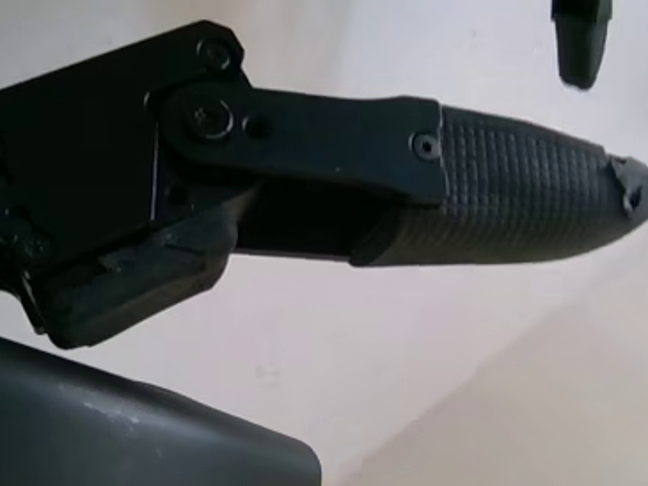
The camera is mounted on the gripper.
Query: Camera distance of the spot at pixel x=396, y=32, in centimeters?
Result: 39.0 cm, roughly.
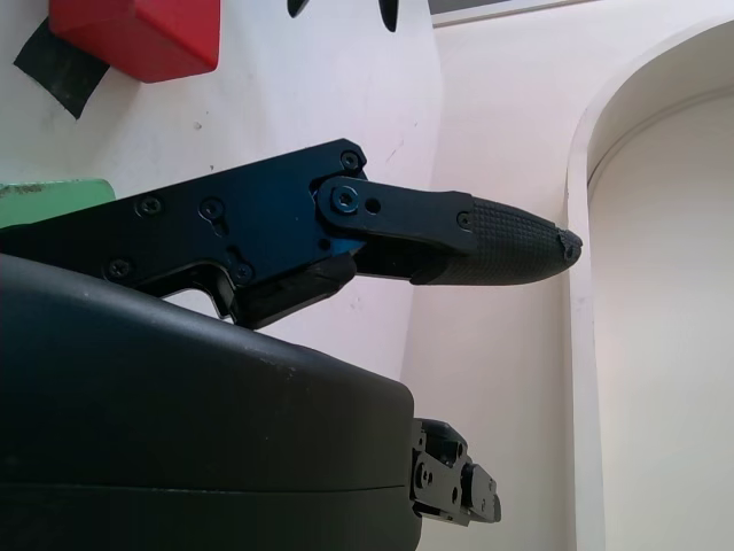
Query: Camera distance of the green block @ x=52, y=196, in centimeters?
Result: 13.5 cm, roughly.
